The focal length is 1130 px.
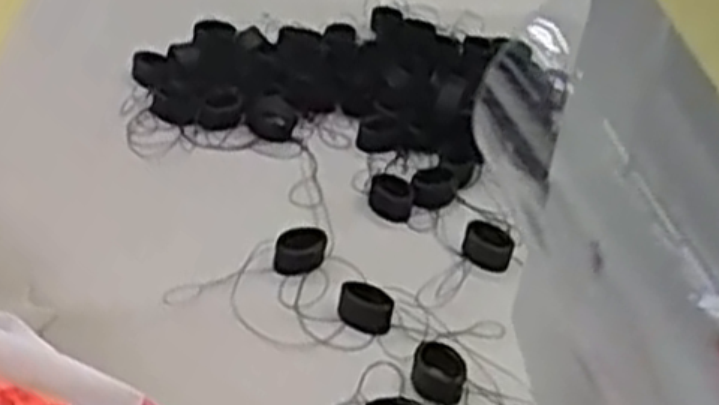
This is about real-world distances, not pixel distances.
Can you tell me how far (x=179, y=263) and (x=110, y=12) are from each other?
0.194 m

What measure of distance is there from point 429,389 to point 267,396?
49mm

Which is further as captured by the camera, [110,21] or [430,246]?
[110,21]

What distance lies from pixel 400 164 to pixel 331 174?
0.028m

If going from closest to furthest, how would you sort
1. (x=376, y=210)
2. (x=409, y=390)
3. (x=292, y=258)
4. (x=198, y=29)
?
(x=409, y=390) → (x=292, y=258) → (x=376, y=210) → (x=198, y=29)

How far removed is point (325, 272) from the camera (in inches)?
15.25

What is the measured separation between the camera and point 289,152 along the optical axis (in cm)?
45.4

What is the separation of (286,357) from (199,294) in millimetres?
39

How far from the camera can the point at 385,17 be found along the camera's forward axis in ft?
1.878

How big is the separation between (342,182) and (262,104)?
0.055 metres

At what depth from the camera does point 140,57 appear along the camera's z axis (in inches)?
19.42

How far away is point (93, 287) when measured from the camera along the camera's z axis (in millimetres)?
376

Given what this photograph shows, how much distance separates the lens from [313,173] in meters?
0.446

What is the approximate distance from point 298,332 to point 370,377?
0.122ft

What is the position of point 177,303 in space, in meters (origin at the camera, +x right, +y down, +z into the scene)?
(-0.060, 0.033, 0.365)

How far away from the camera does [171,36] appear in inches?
20.04

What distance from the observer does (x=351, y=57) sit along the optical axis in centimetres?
52.4

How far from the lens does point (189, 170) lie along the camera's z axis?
1.453ft

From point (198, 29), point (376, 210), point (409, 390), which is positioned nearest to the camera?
point (409, 390)

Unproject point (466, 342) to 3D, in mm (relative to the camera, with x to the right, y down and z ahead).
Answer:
(34, 44, 358)

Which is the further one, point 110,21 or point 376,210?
point 110,21

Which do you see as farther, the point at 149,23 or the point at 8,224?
the point at 149,23

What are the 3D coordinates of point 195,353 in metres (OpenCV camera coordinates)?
(-0.052, 0.047, 0.352)
